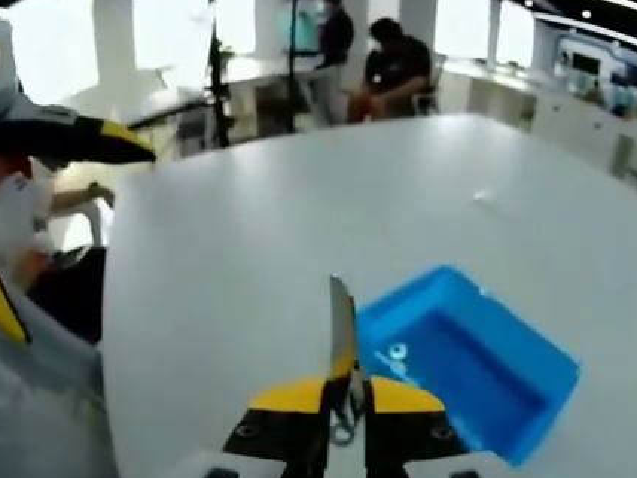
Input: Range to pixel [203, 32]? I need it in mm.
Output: Roughly 649 mm
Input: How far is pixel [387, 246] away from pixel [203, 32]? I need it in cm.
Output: Roughly 71.5 cm
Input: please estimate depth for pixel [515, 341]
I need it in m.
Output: Roughly 0.223 m
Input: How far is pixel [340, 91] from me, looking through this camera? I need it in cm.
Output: Roughly 218.2 cm
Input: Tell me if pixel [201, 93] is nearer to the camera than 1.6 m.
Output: Yes
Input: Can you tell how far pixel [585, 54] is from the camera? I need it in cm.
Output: Roughly 270.1 cm
